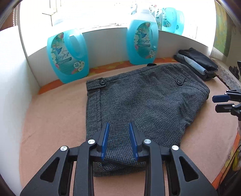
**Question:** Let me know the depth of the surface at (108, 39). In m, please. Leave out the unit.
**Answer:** 0.353

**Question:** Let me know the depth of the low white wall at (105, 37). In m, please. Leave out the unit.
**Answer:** 0.343

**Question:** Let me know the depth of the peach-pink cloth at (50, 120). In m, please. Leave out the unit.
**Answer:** 0.216

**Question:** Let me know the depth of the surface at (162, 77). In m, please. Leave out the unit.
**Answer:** 0.285

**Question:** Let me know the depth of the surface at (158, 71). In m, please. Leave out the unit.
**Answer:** 0.294

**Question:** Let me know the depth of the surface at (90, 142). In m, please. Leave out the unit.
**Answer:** 0.076

